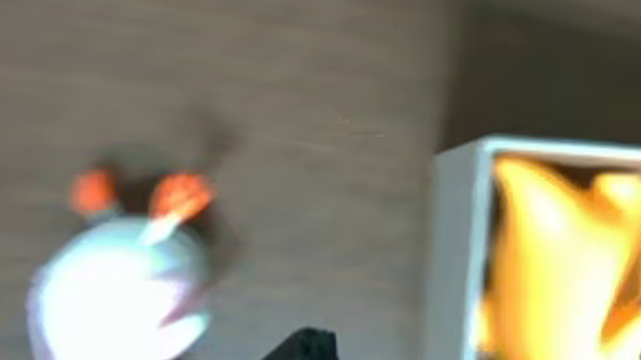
The distance from the camera to the point at (120, 104) is 327 mm.
Along the camera's viewing axis, the point at (184, 155) is 326 mm out.
Along the camera's viewing axis, the point at (193, 277) is 299 mm out.
In camera coordinates, the point at (485, 336) has a depth of 281 mm.
Looking through the camera, the point at (390, 104) is about 326 mm away.
From the viewpoint of this photo, the point at (7, 195) is 326 mm away.
From the look of it, the point at (91, 235) is 290 mm from the camera.
